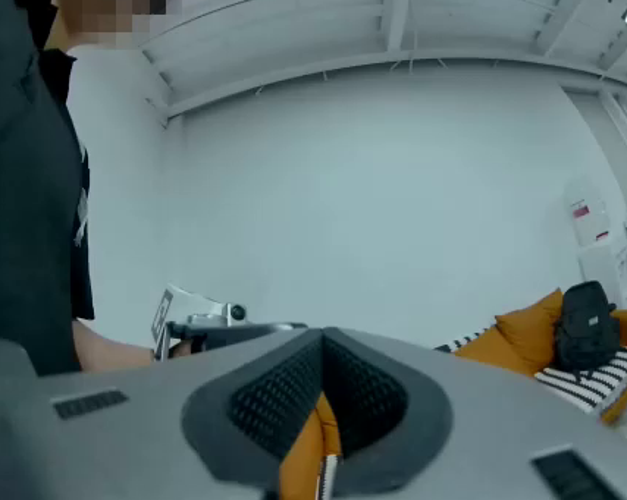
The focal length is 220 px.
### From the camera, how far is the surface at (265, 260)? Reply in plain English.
That's 1.32 m.

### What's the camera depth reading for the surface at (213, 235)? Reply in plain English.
Around 1.39 m.

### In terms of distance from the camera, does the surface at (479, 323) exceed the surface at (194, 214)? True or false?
False

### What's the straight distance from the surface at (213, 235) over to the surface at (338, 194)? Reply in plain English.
Roughly 0.85 m in a straight line.

